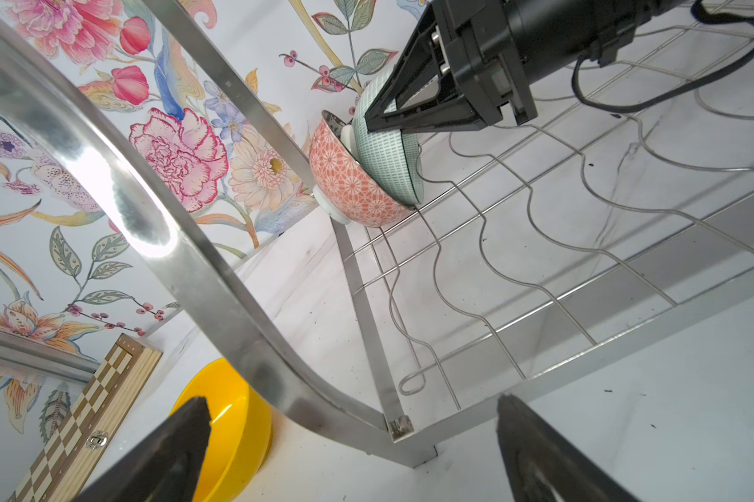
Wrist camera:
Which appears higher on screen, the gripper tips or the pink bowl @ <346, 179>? In the image, the pink bowl @ <346, 179> appears higher than the gripper tips.
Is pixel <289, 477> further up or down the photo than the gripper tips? Pixel <289, 477> is further down in the photo.
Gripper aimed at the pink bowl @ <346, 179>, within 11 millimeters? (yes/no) No.
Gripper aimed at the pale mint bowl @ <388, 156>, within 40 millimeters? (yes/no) No.
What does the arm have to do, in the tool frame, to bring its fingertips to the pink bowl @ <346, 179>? The gripper should go 0.2 centimeters to the left, 2.7 centimeters up and 16.6 centimeters forward.
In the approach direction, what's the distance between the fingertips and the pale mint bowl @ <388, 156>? Roughly 17.0 centimeters ahead of the tips.
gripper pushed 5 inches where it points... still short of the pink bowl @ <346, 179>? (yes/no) Yes.
